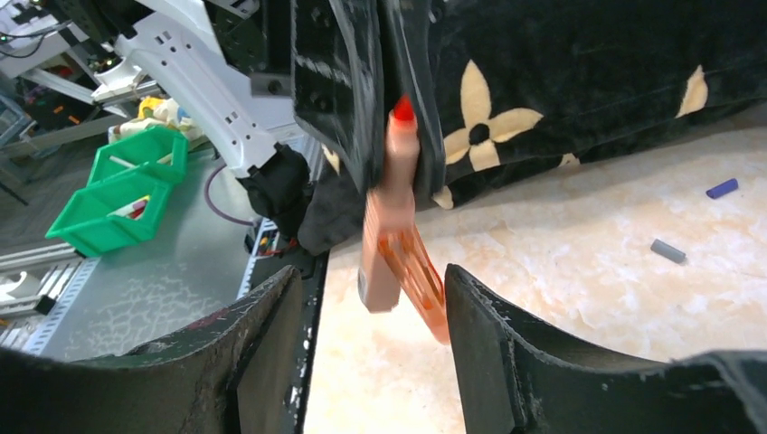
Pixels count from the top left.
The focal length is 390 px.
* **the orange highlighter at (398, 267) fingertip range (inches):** 1.1
